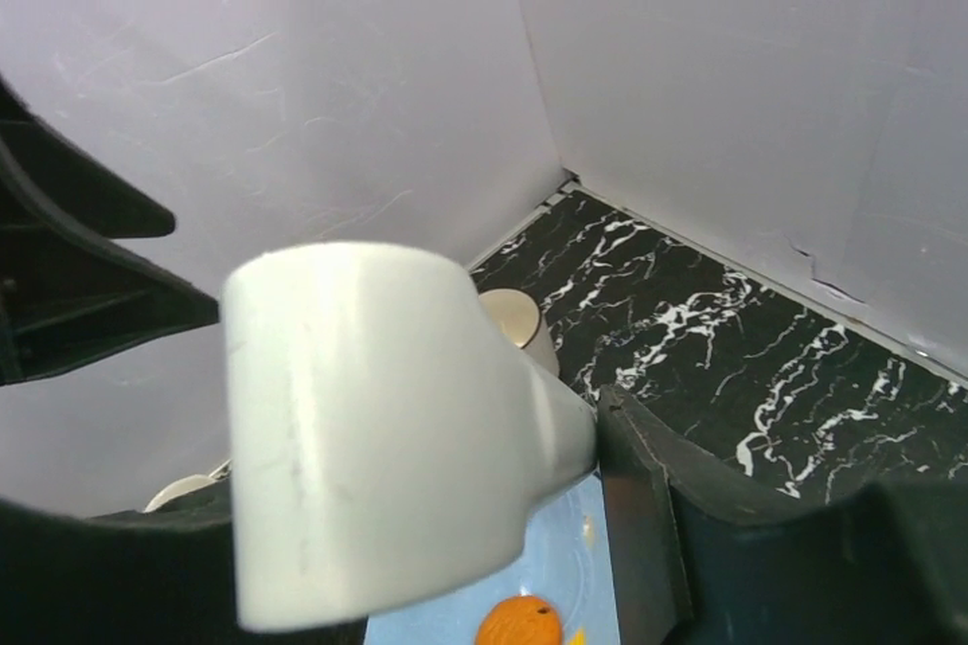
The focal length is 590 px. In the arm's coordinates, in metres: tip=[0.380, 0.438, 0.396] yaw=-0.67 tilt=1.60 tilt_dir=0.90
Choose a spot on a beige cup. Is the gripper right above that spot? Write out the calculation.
Beige cup: at (510, 305)
Going straight down, the gripper lands: below the picture
Error right in the picture ≈ -0.077 m
Error up in the picture ≈ 0.297 m
Picture right, in the arm's axes = (cos(yaw), sin(yaw)) = (cos(-0.67), sin(-0.67)) = (0.784, -0.621)
Picture up, in the arm's axes = (-sin(yaw), cos(yaw)) = (0.621, 0.784)
Move = error right * picture right + error up * picture up = -0.077 * (0.784, -0.621) + 0.297 * (0.621, 0.784) = (0.124, 0.281) m
New position = tip + move = (0.380, 0.438) + (0.124, 0.281) = (0.504, 0.719) m
Length of the move = sqrt(0.124^2 + 0.281^2) = 0.307 m
Lined up (within 0.02 m)? 0.307 >= 0.02, so no
